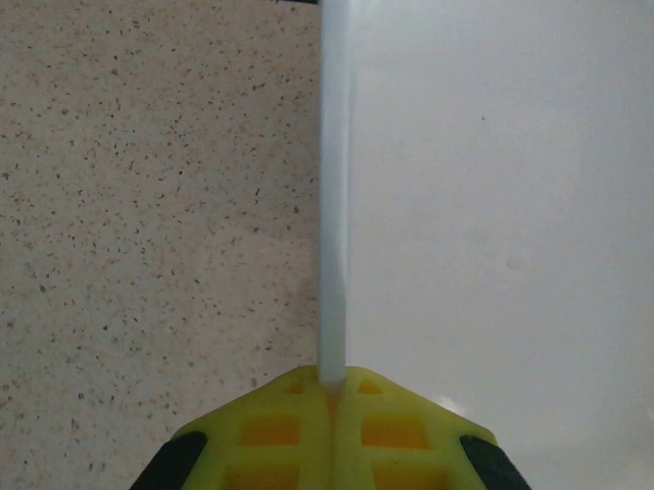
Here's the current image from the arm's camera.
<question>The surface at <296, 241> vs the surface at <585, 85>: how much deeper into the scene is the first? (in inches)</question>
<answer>3.9</answer>
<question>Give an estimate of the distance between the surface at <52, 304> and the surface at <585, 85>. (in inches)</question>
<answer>11.3</answer>
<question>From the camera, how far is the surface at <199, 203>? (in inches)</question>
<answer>9.6</answer>
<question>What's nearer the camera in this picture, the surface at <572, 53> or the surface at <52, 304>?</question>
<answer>surface at <572, 53></answer>
